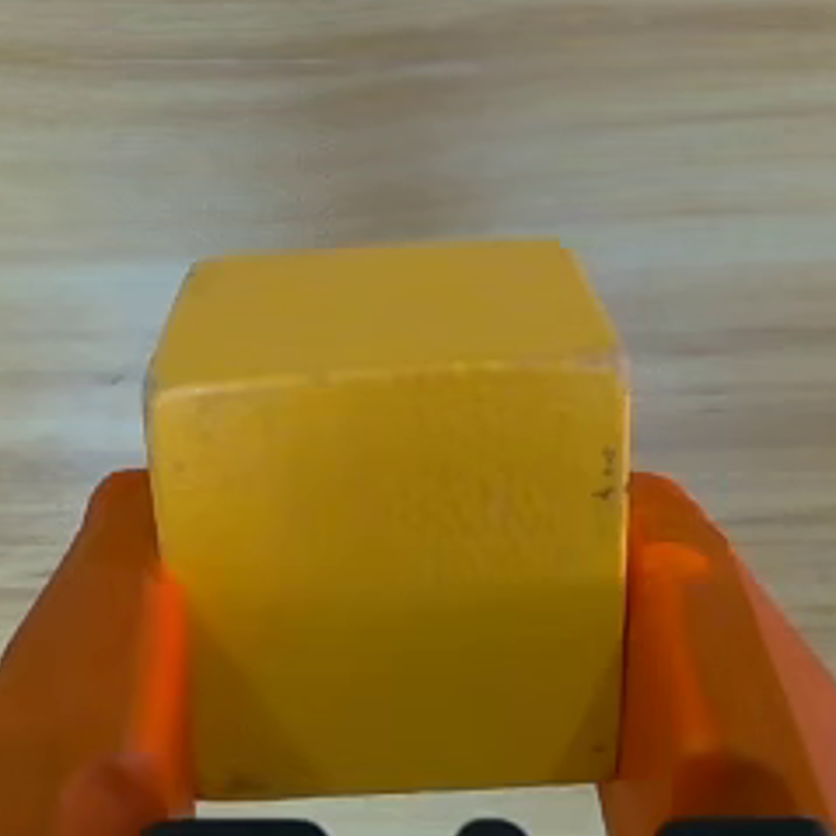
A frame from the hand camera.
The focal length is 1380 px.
The width of the plain yellow cube at (386, 424) is 0.04 m.
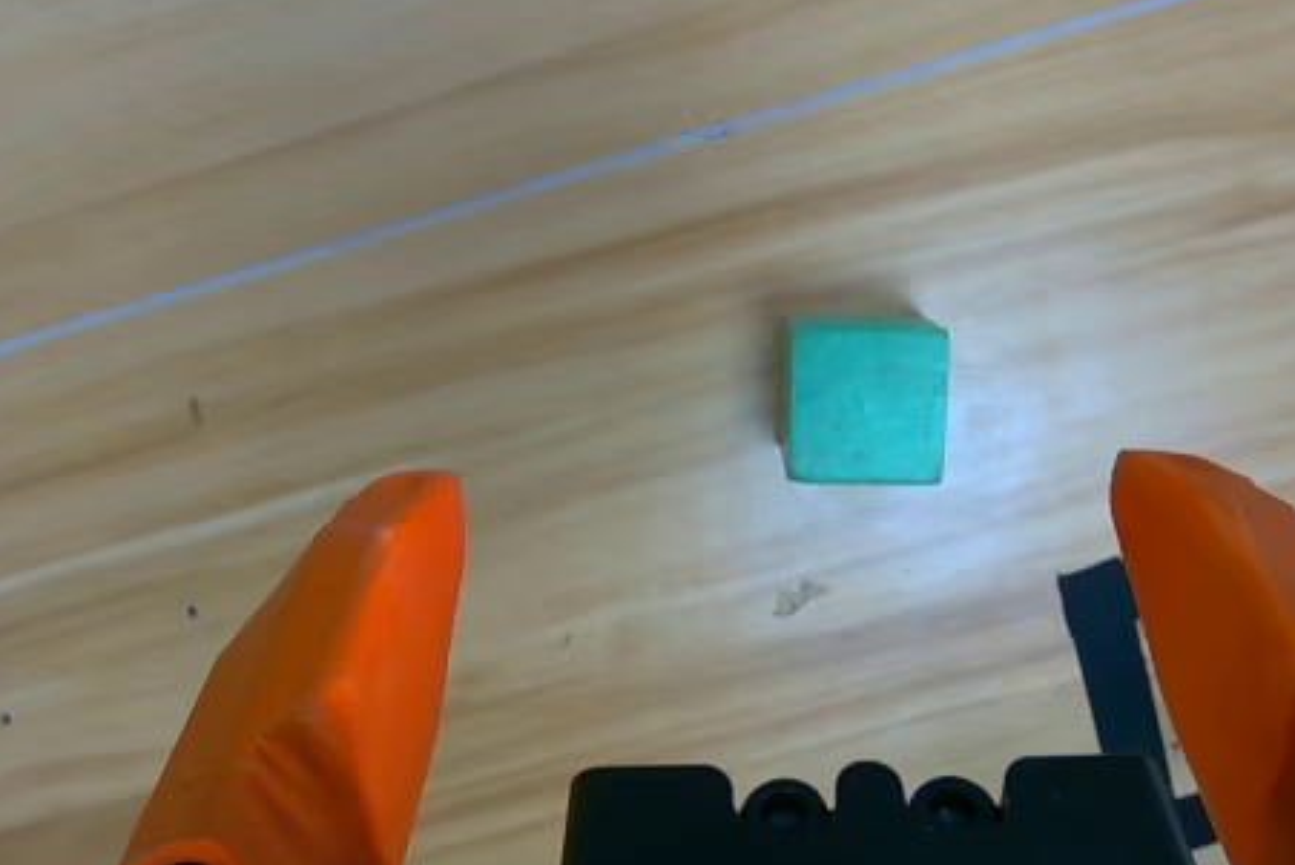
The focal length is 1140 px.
The width of the green cube at (871, 375) is 0.04 m.
